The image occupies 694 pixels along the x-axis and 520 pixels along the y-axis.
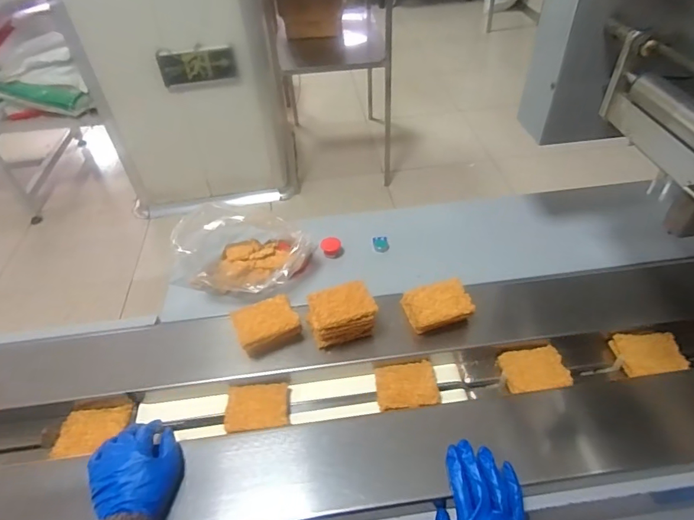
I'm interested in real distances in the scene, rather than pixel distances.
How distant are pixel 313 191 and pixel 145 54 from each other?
3.186 feet

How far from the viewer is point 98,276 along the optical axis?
1.963 m

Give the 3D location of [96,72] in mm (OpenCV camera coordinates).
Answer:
(-988, -737, 1791)

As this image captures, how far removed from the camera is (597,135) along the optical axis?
0.719 m

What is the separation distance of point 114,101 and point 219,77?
44.6 cm

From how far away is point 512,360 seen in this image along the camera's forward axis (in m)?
0.686

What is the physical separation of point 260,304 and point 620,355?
0.556 metres

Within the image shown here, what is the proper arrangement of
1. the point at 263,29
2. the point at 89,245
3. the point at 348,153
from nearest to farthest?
the point at 263,29 → the point at 89,245 → the point at 348,153

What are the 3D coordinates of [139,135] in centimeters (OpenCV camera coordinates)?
(-91.1, -55.0, 199.8)

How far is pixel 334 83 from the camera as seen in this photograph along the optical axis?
109.02 inches

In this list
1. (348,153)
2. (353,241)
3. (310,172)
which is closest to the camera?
(353,241)

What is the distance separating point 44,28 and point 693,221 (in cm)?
222.1

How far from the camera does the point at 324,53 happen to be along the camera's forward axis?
7.167 feet

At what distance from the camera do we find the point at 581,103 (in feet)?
2.330

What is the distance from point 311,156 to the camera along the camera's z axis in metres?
2.703

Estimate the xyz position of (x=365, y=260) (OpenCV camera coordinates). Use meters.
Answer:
(0.037, 0.002, 0.896)

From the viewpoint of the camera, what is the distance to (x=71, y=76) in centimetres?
195.4

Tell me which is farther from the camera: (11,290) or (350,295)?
(11,290)

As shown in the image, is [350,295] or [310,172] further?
[310,172]

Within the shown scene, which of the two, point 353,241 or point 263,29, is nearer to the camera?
point 353,241

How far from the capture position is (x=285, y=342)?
71.1 cm

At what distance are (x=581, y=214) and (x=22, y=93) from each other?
7.349 feet

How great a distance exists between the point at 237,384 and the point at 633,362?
1.957 ft
